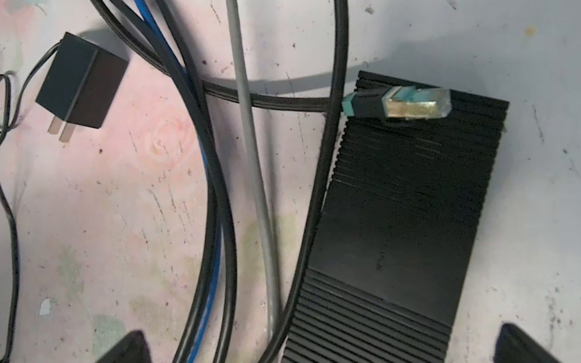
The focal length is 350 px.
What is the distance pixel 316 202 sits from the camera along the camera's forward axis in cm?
16.5

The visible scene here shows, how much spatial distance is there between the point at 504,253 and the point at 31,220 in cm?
30.9

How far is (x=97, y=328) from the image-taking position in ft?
0.812

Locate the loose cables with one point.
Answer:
(211, 233)

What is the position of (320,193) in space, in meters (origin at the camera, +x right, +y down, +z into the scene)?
(0.015, 0.005, 0.164)

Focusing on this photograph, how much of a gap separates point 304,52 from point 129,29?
0.136 m

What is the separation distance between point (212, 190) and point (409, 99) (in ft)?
0.386

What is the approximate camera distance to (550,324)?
6.00 inches

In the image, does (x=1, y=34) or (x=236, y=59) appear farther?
(x=1, y=34)

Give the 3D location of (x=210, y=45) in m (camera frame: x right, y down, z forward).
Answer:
(-0.051, -0.083, 0.225)

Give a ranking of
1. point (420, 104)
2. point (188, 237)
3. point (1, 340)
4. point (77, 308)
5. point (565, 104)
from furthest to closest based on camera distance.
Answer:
point (1, 340), point (77, 308), point (188, 237), point (565, 104), point (420, 104)

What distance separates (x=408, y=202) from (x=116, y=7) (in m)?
0.224

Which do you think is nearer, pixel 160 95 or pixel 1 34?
pixel 160 95

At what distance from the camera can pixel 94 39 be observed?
0.263 metres

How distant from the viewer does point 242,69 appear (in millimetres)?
191

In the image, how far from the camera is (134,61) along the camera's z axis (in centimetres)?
24.8

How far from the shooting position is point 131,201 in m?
0.242

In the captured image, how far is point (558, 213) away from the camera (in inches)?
5.96
